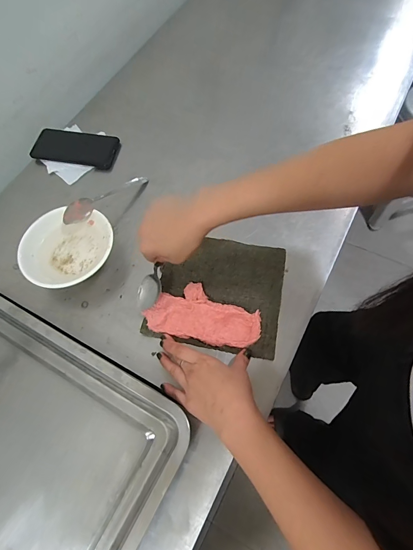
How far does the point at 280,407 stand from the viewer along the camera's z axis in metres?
1.13

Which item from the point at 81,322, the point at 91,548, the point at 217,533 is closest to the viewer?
the point at 91,548

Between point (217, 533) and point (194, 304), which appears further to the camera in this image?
point (217, 533)

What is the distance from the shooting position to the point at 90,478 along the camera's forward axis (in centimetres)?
40.5

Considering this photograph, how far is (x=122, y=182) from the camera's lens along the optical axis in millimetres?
608

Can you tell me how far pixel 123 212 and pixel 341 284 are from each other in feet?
3.53

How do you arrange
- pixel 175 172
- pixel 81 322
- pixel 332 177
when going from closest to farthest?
pixel 332 177
pixel 81 322
pixel 175 172

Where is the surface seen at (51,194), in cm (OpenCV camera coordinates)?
(-29.3, -15.2, 59.6)

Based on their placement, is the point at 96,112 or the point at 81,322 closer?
the point at 81,322

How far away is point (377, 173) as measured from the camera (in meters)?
0.29

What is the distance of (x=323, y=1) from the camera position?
2.663 ft

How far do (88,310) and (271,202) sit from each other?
328 mm

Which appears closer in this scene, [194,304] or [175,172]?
[194,304]

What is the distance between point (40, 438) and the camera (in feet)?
1.41

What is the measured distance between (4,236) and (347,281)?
49.06 inches

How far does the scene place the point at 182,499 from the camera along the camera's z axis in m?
0.38

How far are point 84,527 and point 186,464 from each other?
138mm

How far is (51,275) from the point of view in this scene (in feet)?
1.63

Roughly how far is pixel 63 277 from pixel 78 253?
1.99 inches

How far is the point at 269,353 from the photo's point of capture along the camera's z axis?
0.45 meters

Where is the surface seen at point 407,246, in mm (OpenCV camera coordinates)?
(909, -128, 1424)

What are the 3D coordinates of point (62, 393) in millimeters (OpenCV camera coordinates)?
(-204, 167, 445)

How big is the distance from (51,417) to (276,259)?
40.2 centimetres
